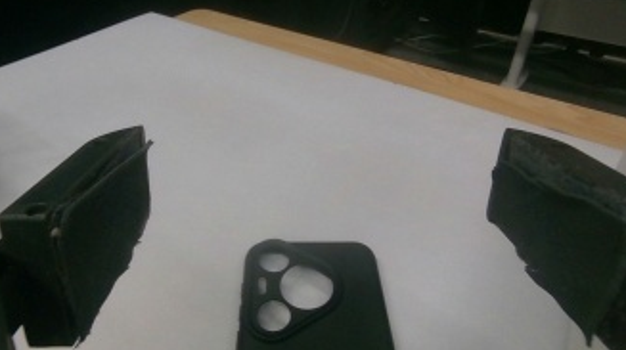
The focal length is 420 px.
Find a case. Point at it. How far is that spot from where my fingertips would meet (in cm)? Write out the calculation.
Where the fingertips would meet: pixel (309, 151), depth ≈ 11.2 cm
Case: pixel (313, 305), depth ≈ 22.6 cm
Forward = object depth - fingertip depth = 22.6 - 11.2 = 11.4 cm
Right of the fingertips ≈ 1.1 cm
Down from the fingertips ≈ 9.0 cm
Straight-line distance = √(forward² + right² + down²) = √(11.4² + 1.1² + 9.0²) = 14.6 cm
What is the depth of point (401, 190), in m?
0.303
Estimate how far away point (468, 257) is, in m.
0.254
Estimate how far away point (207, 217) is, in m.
0.287
